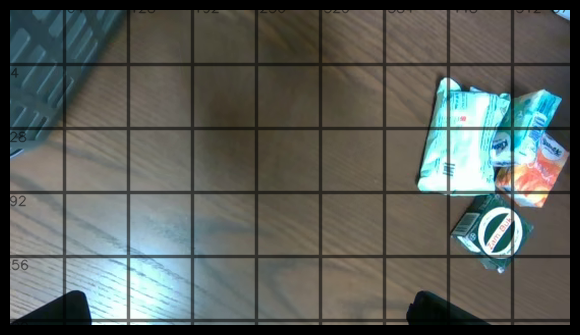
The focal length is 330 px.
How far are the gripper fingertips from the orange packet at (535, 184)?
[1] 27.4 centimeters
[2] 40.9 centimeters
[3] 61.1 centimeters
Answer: 2
